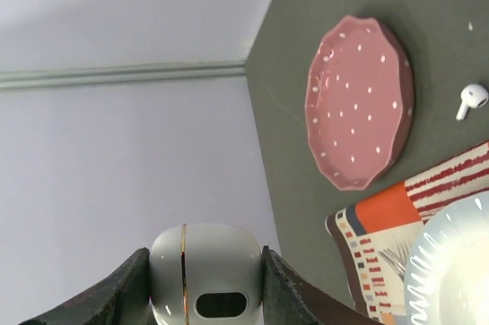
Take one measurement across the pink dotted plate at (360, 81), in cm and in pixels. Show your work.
Real span ≈ 18.6 cm
Edge pixels: (349, 189), (369, 19)
Span in the image = √((369 - 349)² + (189 - 19)²) = 171 px
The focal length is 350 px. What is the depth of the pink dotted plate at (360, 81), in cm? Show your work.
Distance = focal length × real span / span in the image = 350 × 18.6 / 171 = 38.1 cm
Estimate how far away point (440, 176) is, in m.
0.30
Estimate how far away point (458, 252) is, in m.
0.28
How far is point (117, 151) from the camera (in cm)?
78.1
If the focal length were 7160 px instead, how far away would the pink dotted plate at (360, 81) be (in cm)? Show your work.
Distance = focal length × real span / span in the image = 7160 × 18.6 / 171 = 778.8 cm
